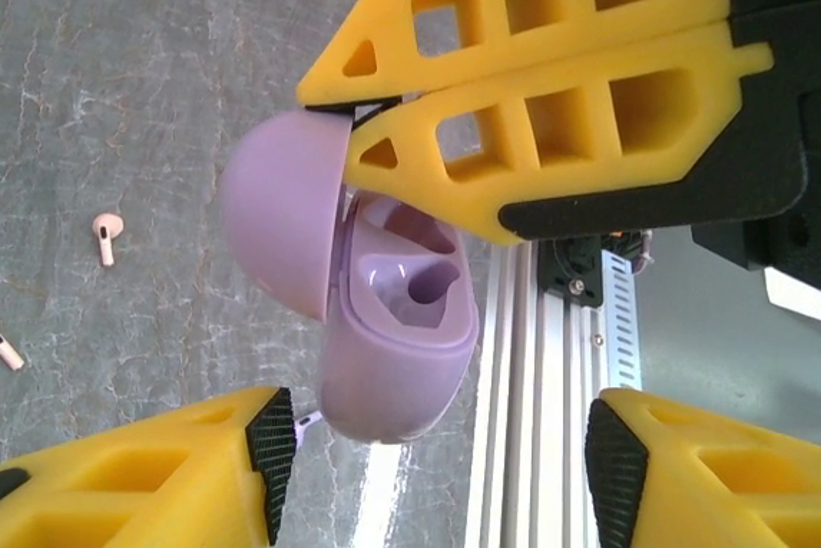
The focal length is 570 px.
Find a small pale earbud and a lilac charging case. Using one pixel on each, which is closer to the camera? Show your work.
Small pale earbud: pixel (106, 225), depth ≈ 34.1 cm
Lilac charging case: pixel (380, 271), depth ≈ 8.7 cm
Comparison: 8.7 < 34.1
Answer: lilac charging case
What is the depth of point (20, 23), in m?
0.385
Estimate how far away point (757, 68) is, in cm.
6.8
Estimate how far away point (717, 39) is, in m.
0.068
